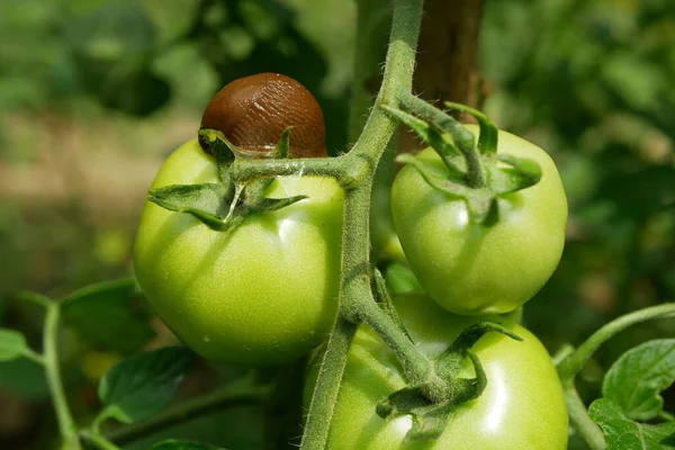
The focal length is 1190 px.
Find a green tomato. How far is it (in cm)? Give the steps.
Position in the image: (244, 268)
Opposite edges: (136, 241), (336, 293)
Size in pixels = sqrt((336 - 136)**2 + (293 - 241)**2) = 207 px
Physical size ~ 5.8 cm
Distance from the camera = focal length * physical size / size in pixels = 1190 * 5.8 / 207 = 33.3 cm
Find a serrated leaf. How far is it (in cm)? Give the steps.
Position in the image: (143, 384)
Opposite edges: (102, 413), (191, 352)
Size in pixels = sqrt((191 - 102)**2 + (413 - 352)**2) = 108 px
Physical size ~ 3.7 cm
Distance from the camera = focal length * physical size / size in pixels = 1190 * 3.7 / 108 = 40.8 cm
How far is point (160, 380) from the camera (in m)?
0.400
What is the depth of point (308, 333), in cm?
33.9
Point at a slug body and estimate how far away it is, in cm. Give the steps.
Position in the image: (268, 115)
Opposite edges: (208, 104), (324, 127)
Size in pixels = sqrt((324 - 208)**2 + (127 - 104)**2) = 118 px
Physical size ~ 3.4 cm
Distance from the camera = focal length * physical size / size in pixels = 1190 * 3.4 / 118 = 34.3 cm
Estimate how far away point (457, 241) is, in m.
0.305
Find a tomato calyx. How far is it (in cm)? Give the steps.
Position in the image: (466, 160)
Opposite edges: (385, 105), (510, 192)
Size in pixels = sqrt((510 - 385)**2 + (192 - 105)**2) = 152 px
Physical size ~ 3.9 cm
Distance from the camera = focal length * physical size / size in pixels = 1190 * 3.9 / 152 = 30.5 cm
